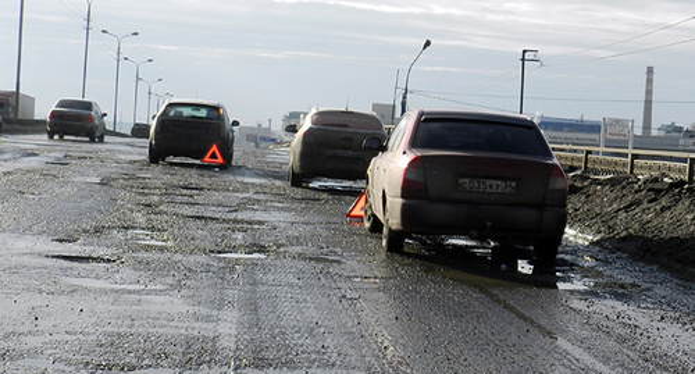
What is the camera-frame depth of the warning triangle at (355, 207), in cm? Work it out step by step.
Opposite edges: (362, 191), (359, 218)
Actual size across the line of sight ≈ 35.8 cm
Size in pixels = √((362 − 359)² + (218 − 191)²) = 27 px
Focal length ≈ 1040 px
Distance = focal length × actual size ÷ size in pixels = 1040 × 35.8 ÷ 27 = 1379.0 cm
